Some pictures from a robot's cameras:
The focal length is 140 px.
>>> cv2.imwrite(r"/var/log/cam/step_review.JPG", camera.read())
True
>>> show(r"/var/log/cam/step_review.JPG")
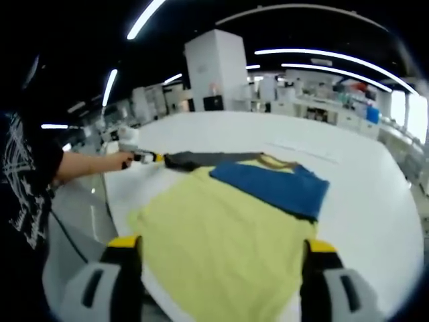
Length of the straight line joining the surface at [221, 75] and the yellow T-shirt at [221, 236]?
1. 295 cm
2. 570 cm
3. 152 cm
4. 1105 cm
1
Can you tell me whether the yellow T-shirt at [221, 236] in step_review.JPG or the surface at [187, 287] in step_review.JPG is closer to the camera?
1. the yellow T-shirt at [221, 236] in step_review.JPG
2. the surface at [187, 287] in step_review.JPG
2
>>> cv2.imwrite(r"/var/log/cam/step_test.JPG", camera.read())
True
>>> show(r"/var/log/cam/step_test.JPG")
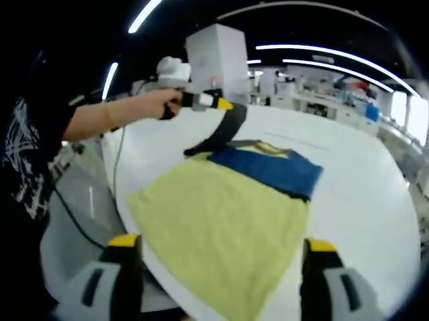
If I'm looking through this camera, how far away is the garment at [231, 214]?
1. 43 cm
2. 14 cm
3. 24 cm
3
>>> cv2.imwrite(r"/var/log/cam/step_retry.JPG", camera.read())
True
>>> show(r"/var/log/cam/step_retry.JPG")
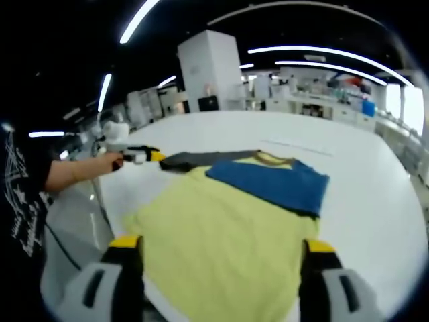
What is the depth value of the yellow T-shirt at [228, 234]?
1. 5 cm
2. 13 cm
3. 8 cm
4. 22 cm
4
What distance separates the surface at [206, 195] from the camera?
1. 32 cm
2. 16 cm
1
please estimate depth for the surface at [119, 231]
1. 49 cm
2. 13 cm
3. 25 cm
3
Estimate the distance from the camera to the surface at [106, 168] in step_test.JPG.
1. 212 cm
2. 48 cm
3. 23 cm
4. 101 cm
2
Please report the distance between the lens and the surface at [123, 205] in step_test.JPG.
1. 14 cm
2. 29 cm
2
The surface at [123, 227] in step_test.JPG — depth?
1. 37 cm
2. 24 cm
2
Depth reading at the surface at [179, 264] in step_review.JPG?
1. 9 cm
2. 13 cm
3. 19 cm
3
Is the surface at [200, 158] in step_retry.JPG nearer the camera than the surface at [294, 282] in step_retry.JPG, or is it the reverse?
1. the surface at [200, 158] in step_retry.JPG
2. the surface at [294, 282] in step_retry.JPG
2
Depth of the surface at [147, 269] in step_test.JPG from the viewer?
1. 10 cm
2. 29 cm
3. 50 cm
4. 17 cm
4
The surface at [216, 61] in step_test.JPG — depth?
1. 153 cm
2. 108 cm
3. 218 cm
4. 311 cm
3
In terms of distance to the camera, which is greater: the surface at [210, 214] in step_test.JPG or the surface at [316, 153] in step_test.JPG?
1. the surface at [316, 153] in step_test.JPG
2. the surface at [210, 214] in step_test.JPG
1
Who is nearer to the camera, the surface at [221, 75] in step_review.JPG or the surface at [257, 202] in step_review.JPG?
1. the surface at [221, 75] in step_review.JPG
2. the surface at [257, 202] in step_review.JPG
2
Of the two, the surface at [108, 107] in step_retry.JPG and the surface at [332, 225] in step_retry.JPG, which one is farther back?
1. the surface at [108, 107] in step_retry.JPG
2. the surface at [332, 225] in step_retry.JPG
1
